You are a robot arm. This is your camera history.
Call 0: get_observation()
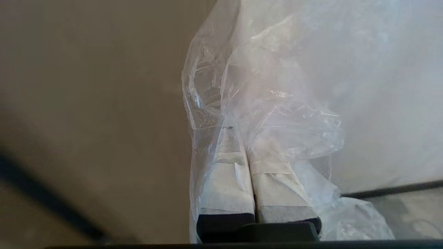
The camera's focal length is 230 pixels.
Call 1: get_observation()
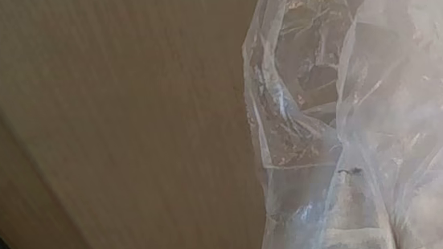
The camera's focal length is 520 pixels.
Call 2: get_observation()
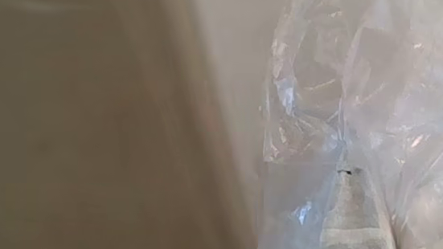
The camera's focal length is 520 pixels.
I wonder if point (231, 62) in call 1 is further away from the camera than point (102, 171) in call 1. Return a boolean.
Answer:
false
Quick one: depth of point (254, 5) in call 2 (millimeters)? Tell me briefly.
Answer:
The estimated depth of point (254, 5) in call 2 from the camera is 434 millimeters.
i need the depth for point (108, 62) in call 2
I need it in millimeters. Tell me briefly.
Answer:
Point (108, 62) in call 2 is at a depth of 286 millimeters.
